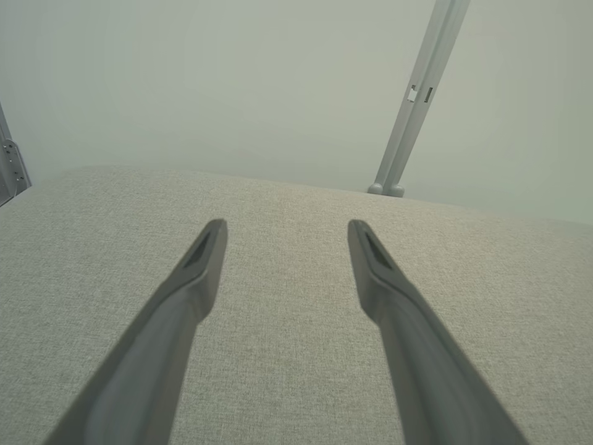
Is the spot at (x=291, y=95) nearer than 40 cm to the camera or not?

Nope

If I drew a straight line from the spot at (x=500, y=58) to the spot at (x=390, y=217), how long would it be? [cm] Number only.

47.8

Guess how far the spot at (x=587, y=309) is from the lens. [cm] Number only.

34.8

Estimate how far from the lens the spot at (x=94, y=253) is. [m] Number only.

0.286

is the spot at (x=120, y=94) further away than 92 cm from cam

Nope

